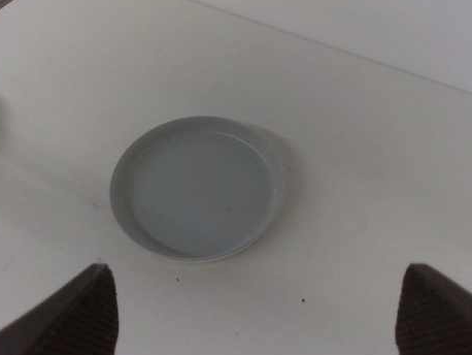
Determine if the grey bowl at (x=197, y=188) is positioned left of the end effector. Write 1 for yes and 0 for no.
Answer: 1
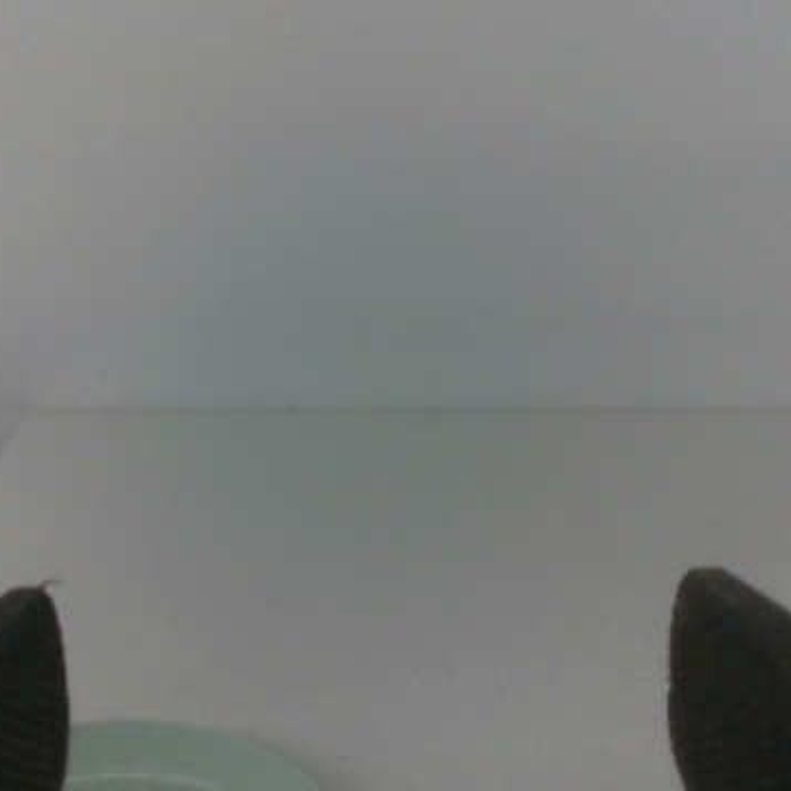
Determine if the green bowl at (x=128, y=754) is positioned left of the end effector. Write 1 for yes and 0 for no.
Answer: 1
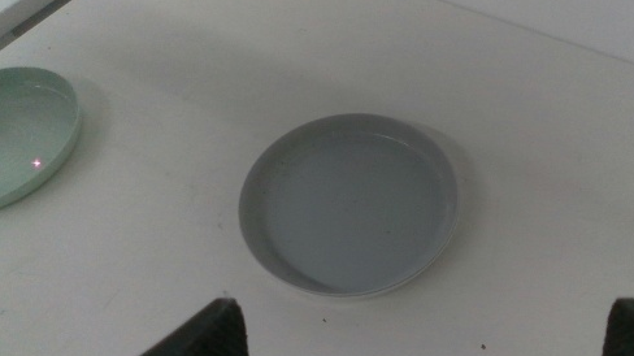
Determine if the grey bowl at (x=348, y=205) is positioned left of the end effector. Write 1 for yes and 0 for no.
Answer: 1
